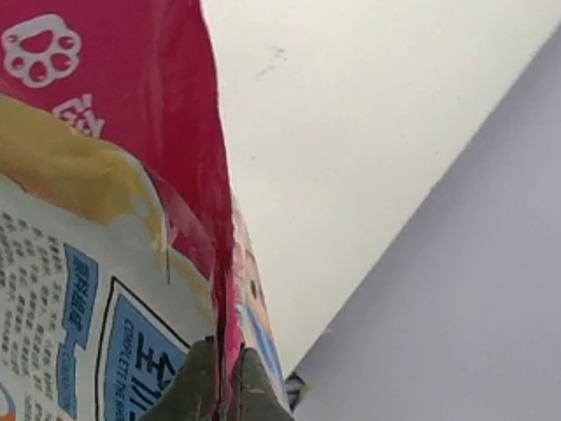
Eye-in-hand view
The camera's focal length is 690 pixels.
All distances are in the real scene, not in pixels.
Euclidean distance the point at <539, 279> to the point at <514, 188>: 11 centimetres
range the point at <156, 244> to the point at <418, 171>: 62 centimetres
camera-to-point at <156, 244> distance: 16 centimetres
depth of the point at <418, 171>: 75 centimetres
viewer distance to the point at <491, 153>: 80 centimetres
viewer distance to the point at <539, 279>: 75 centimetres
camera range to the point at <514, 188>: 78 centimetres
